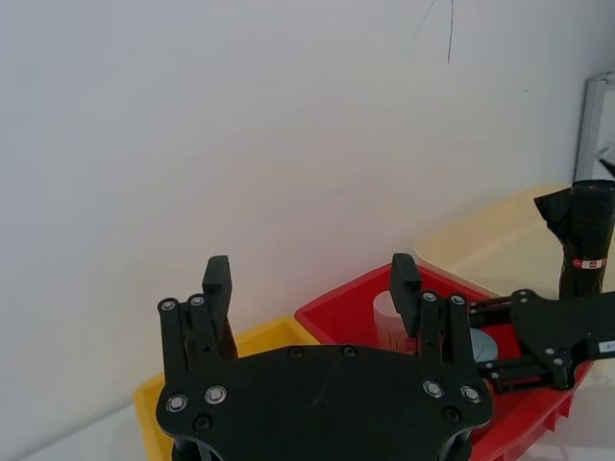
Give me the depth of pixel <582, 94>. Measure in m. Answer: It's 0.735m away.
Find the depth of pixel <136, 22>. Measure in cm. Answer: 34.1cm, roughly.
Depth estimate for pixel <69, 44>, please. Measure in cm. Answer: About 32.1cm from the camera.
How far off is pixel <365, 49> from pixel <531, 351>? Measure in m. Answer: Just about 0.381m.
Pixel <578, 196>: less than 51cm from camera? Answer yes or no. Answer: yes
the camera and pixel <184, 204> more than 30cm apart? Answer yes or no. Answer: yes
